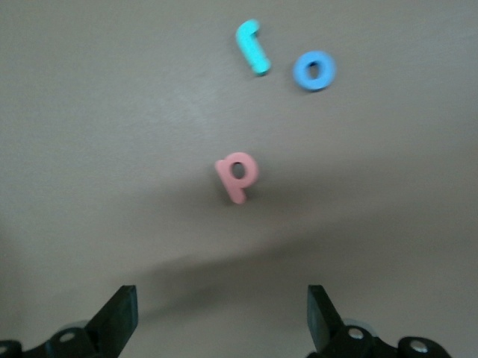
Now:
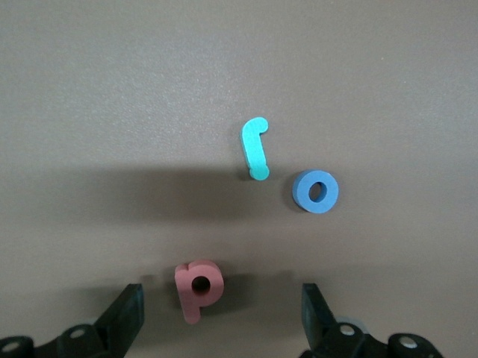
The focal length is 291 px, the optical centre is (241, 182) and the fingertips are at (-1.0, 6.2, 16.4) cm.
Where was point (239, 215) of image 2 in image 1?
[253, 108]
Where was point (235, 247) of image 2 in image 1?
[258, 136]
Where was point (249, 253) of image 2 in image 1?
[271, 139]
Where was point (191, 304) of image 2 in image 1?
[234, 187]
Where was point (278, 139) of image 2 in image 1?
[270, 33]
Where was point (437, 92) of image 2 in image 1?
out of view
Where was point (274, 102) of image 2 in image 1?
[257, 2]
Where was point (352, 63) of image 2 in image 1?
out of view
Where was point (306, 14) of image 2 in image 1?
out of view
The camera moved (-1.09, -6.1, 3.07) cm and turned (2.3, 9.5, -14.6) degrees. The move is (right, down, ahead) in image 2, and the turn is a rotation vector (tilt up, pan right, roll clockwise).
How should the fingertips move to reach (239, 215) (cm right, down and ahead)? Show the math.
In image 1: (253, 108)
Lens distortion: small
Corrected for the turn = (253, 108) rotated by (-2.3, -9.5, 14.6) degrees = (222, 119)
Disparity in y = 119 - 215 = -96 px
Pixels from centre = 119 - 182 = -63 px
Depth = (focal length × move down - pixels from centre × move ahead) / disparity = (291 × (-6.1) - (-63) × 3.07) / (-96) = (-1775.1 - (-193.41)) / (-96) = -1581.69 / (-96) = 16.5 cm
Right of the camera = (x - centre x) × depth / focal length = (239 - 241) × 16.5 / 291 = -0.1 cm
Down from the camera = (y - centre y) × depth / focal length = (215 - 182) × 16.5 / 291 = 1.9 cm
From the fingertips = (right, down, depth) - fingertips = (-0.1, 1.9, 16.5) - (-1.0, 6.2, 16.4) = (0.9, -4.3, 0.1) cm
Would closing now pinch that exact spot? no
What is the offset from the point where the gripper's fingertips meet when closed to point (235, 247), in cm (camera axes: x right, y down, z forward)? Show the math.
In image 1: (258, 136)
Lens distortion: small
Corrected for the turn = (258, 136) rotated by (-2.3, -9.5, 14.6) degrees = (220, 147)
Disparity in y = 147 - 247 = -100 px
Pixels from centre = 147 - 182 = -35 px
Depth = (focal length × move down - pixels from centre × move ahead) / disparity = (291 × (-6.1) - (-35) × 3.07) / (-100) = (-1775.1 - (-107.45)) / (-100) = -1667.65 / (-100) = 16.7 cm
Right of the camera = (x - centre x) × depth / focal length = (235 - 241) × 16.7 / 291 = -0.3 cm
Down from the camera = (y - centre y) × depth / focal length = (247 - 182) × 16.7 / 291 = 3.7 cm
From the fingertips = (right, down, depth) - fingertips = (-0.3, 3.7, 16.7) - (-1.0, 6.2, 16.4) = (0.7, -2.5, 0.3) cm
Would closing now pinch that exact spot? no
